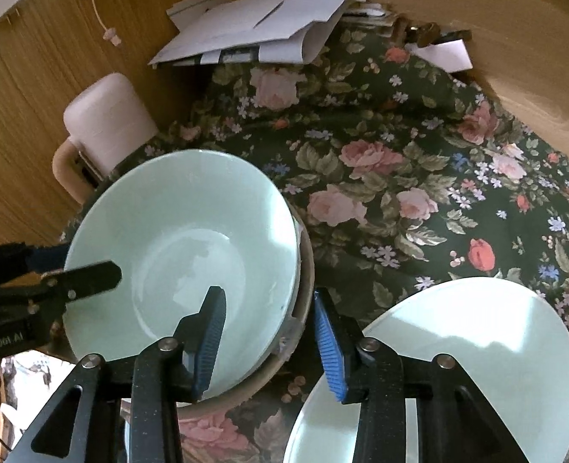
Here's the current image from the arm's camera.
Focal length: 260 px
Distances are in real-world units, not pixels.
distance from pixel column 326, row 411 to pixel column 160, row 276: 12.9cm
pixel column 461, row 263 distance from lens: 16.0cm
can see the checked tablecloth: no
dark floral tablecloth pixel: column 401, row 171
